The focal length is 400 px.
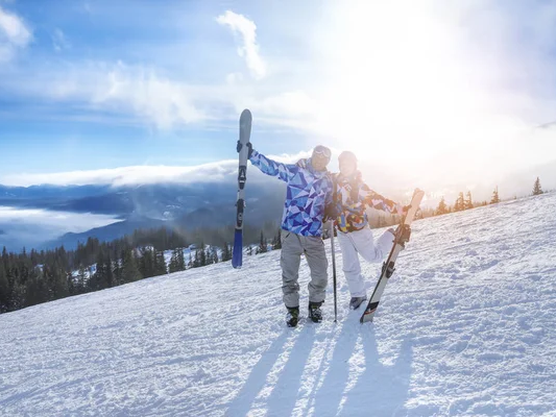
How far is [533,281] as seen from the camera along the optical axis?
614 cm

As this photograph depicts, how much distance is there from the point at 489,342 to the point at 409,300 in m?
1.86

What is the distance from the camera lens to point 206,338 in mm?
6838

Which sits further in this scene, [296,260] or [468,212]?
[468,212]

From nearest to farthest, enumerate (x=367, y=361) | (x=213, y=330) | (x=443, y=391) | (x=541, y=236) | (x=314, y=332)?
1. (x=443, y=391)
2. (x=367, y=361)
3. (x=314, y=332)
4. (x=213, y=330)
5. (x=541, y=236)

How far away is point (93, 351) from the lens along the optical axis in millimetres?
7702

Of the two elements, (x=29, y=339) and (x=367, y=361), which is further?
(x=29, y=339)

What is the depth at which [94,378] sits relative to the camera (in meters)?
6.16

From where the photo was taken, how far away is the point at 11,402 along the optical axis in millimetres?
6234

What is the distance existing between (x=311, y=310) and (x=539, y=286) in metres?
3.46

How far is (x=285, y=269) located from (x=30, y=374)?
16.6 feet

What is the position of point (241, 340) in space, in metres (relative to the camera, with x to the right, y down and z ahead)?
(-0.57, 2.07, 6.30)

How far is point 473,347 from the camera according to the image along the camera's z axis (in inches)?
181

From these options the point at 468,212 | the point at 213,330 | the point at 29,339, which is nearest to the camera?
the point at 213,330

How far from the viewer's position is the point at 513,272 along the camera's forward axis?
6.78 metres

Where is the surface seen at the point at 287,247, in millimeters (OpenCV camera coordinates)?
(153, 623, 6373)

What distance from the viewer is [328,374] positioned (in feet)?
15.2

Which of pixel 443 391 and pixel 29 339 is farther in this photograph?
pixel 29 339

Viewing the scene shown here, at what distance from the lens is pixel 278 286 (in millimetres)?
10073

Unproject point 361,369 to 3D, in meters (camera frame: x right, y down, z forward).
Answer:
(0.96, 1.86, 4.60)

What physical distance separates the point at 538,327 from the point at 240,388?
3636 millimetres

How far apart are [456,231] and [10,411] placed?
11225mm

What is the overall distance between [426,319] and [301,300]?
2.76 m
